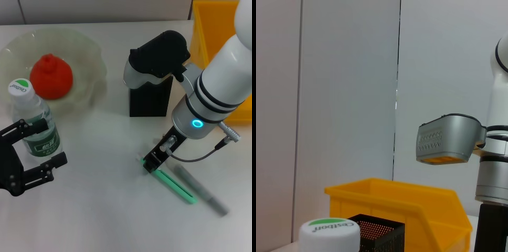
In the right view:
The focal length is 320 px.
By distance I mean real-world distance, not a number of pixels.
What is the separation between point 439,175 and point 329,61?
18.06 inches

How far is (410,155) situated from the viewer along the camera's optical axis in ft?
3.17

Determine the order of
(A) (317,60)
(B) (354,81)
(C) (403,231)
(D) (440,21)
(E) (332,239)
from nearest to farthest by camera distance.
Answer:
(E) (332,239)
(C) (403,231)
(A) (317,60)
(B) (354,81)
(D) (440,21)

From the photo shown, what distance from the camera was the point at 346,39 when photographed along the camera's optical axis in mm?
755

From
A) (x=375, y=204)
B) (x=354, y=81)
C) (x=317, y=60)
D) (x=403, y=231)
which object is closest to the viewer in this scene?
(x=403, y=231)

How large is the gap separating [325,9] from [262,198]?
403 mm

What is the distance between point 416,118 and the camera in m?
0.96

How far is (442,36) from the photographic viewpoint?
93.1cm

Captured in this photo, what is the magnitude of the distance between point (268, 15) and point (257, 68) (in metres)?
0.10

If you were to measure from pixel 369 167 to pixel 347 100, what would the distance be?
20.4 centimetres

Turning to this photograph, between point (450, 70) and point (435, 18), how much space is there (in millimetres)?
161

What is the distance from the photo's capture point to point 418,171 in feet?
3.13

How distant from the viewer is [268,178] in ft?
1.88

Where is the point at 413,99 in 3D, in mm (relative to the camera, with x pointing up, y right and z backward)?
(80, 95, -964)

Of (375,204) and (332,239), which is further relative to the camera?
(375,204)

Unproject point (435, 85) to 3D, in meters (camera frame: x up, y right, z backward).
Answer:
(0.120, 0.158, -0.936)

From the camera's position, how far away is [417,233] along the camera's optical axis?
0.45 m

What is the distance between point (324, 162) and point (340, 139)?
7.1 centimetres

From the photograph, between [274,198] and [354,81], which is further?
[354,81]

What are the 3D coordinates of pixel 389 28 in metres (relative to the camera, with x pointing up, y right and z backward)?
(0.285, 0.022, -0.935)

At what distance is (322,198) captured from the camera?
697 millimetres

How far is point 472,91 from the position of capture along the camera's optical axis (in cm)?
89.2

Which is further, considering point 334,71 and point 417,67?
point 417,67
